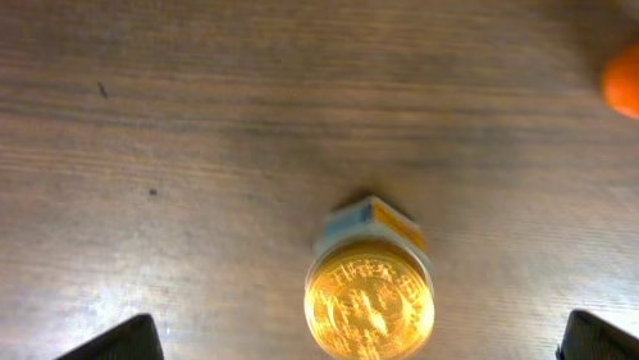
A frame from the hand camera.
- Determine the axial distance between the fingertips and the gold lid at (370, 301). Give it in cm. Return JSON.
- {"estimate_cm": 2.3}
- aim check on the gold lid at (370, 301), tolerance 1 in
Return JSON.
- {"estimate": true}
